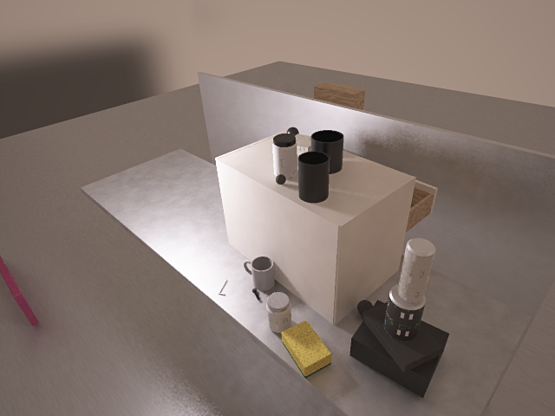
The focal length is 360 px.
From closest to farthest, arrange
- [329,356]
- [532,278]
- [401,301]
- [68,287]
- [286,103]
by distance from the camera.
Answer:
1. [401,301]
2. [329,356]
3. [532,278]
4. [286,103]
5. [68,287]

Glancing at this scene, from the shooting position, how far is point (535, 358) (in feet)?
5.303

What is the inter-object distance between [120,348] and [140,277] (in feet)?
1.593

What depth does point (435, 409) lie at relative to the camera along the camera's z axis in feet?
2.529

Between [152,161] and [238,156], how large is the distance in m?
0.911

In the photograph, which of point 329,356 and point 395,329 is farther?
point 329,356

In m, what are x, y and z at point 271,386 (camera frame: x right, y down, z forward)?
(-0.024, 0.771, 1.566)

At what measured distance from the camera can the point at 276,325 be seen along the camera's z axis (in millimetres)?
928

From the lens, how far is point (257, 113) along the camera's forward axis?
1680 millimetres

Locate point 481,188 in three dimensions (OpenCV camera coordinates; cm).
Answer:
(61.4, -5.9, 109.4)

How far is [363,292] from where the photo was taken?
3.297ft

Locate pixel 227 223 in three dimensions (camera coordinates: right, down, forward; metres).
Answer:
(-0.165, 0.050, 1.206)

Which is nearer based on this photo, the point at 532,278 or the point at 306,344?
the point at 306,344

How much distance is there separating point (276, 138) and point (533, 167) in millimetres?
693

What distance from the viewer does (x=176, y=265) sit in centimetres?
118.4

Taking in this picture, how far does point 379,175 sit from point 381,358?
1.464 feet

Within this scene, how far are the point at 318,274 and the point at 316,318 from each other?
0.147 metres

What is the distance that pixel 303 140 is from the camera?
3.592 ft

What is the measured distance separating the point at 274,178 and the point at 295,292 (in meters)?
0.336

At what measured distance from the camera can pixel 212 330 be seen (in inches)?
71.80

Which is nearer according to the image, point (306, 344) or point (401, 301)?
point (401, 301)

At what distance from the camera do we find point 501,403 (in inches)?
57.59

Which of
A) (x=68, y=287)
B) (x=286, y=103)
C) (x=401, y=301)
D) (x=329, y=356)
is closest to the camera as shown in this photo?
(x=401, y=301)
